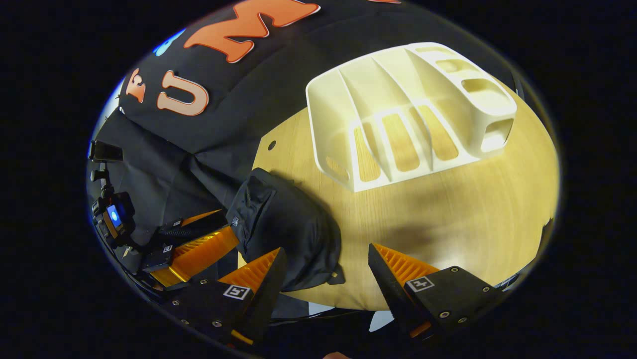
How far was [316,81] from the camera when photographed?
0.262 metres

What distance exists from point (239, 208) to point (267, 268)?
14.56 inches

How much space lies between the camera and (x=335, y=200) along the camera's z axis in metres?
0.341

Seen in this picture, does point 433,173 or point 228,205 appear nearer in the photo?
point 433,173

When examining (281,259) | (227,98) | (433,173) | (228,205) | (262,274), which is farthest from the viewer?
(228,205)

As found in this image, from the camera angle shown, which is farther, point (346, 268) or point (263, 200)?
point (263, 200)

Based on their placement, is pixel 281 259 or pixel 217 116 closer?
pixel 281 259

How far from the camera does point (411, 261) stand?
0.320 ft

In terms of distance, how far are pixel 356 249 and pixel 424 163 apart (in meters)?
0.214

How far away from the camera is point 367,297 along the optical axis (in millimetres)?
206

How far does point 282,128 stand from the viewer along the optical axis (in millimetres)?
653

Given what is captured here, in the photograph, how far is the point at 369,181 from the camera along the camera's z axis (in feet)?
0.985

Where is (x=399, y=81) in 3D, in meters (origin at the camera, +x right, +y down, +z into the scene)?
(0.169, -0.247, 0.239)

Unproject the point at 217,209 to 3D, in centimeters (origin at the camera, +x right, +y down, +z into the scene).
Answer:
(-63.0, 17.3, 83.6)

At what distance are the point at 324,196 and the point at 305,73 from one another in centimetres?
45.9

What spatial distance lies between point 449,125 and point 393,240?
0.278 metres

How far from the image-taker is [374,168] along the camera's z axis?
0.303 meters

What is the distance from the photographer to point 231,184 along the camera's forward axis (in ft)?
2.978

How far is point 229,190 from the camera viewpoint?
84.3 centimetres

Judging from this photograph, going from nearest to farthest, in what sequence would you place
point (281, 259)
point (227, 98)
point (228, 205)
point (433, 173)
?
point (281, 259)
point (433, 173)
point (227, 98)
point (228, 205)

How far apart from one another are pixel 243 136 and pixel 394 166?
0.746m

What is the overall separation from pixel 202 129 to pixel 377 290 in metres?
0.950

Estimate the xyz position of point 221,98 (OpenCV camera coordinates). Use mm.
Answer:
(-384, -381, 454)
